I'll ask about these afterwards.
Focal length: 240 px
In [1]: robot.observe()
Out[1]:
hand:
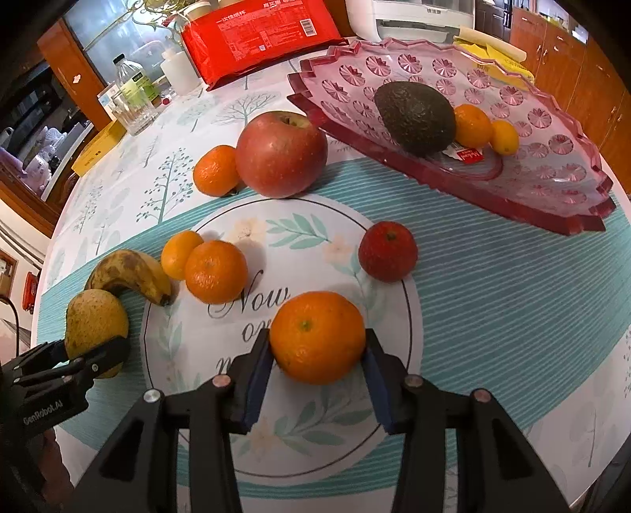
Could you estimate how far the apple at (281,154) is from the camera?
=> 0.133m
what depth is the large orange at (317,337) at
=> 0.096m
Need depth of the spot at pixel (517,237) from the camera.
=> 0.131m
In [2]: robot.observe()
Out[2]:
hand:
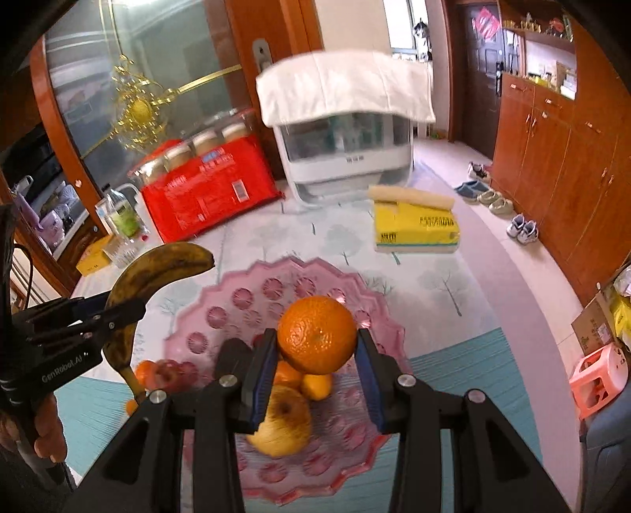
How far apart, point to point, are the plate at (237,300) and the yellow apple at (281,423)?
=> 0.178m
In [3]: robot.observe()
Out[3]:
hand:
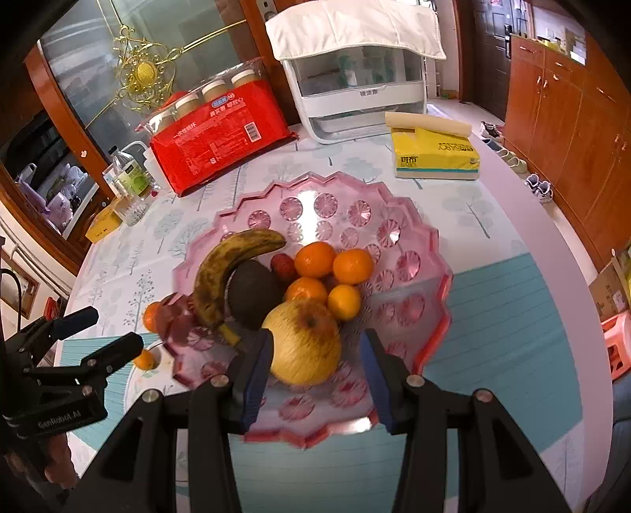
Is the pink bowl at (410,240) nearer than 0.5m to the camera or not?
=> yep
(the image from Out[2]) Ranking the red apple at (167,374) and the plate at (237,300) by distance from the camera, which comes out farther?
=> the plate
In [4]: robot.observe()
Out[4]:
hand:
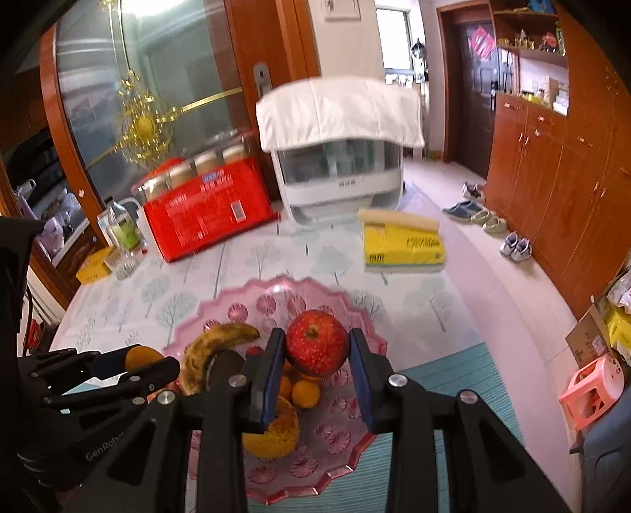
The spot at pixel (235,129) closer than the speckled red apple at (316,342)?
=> nope
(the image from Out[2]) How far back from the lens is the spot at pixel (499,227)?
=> 1.314m
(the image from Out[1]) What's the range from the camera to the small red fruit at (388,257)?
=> 0.119m
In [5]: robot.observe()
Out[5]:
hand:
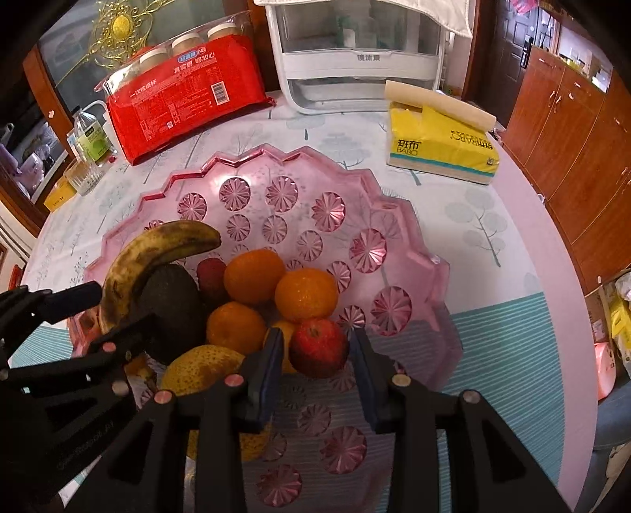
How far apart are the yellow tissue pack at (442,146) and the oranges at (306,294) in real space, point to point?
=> 0.215m
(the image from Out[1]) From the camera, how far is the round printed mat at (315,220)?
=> 0.164m
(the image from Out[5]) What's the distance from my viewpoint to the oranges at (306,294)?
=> 0.141m
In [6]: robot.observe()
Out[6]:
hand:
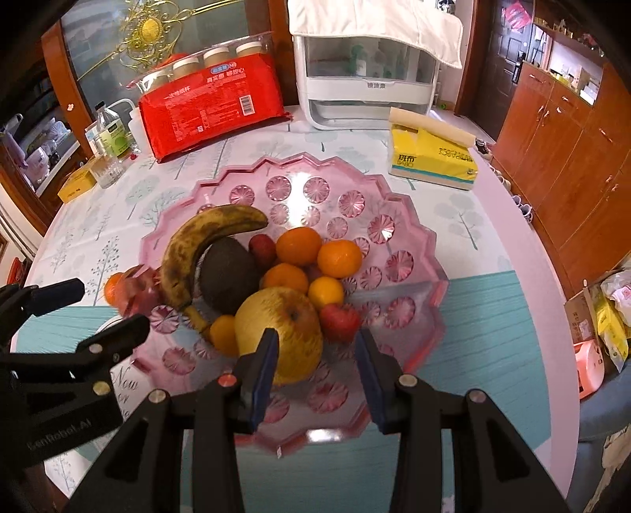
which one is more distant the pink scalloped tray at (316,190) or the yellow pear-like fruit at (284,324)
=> the pink scalloped tray
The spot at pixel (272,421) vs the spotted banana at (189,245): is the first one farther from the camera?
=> nope
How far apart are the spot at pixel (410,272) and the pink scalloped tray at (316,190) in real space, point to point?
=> 0.135m
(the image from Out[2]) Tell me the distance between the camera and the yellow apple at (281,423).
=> 0.171m
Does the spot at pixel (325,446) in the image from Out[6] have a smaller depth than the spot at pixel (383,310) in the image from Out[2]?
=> yep
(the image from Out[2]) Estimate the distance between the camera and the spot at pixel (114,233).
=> 0.558m
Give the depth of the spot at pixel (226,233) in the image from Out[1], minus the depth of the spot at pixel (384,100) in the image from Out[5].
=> -0.134m
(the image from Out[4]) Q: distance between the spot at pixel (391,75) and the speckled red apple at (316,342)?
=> 3.348m
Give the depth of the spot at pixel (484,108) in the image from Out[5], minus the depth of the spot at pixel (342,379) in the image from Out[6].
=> 1.609m
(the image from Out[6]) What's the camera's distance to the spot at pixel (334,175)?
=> 0.243m
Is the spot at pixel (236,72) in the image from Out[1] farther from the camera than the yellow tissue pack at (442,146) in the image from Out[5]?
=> yep
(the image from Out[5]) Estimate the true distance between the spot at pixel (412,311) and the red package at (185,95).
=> 0.445m
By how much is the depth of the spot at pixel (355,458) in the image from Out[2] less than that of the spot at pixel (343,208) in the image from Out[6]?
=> 0.093m
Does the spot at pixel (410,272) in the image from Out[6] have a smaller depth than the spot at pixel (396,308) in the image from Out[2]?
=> yep
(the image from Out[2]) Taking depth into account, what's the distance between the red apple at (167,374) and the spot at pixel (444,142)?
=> 3.236m
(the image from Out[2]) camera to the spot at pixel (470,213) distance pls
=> 0.399m
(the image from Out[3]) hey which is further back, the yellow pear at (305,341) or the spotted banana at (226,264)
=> the spotted banana
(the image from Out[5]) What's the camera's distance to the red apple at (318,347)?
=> 0.104m
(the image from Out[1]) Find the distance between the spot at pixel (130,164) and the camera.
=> 0.277m
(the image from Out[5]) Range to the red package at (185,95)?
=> 0.278m
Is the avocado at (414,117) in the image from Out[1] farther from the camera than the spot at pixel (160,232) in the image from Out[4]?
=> nope
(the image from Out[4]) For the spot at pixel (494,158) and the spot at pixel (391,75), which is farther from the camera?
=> the spot at pixel (391,75)
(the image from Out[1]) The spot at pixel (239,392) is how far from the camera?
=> 0.073m
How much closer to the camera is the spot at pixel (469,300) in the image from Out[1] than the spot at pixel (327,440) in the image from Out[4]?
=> 0.075m
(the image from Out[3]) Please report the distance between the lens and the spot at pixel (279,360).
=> 0.163m
